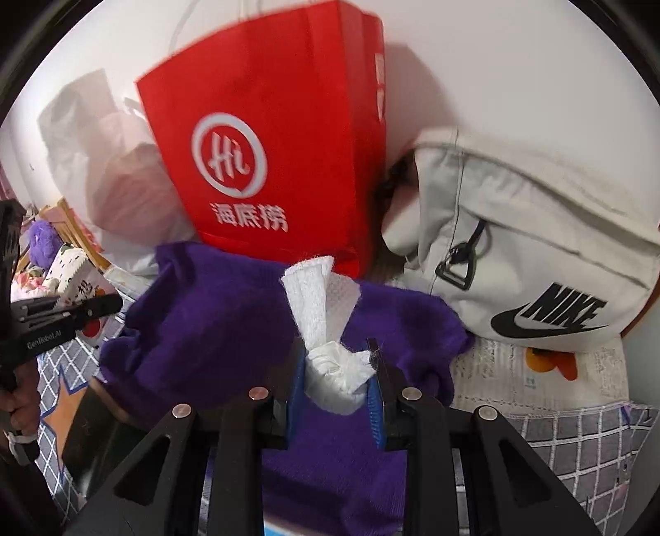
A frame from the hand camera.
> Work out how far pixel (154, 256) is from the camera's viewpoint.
The depth is 29.1 centimetres.
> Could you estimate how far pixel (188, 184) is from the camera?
Maybe 23.5 centimetres.
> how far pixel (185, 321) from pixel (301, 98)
Best guess: 26.4 centimetres.
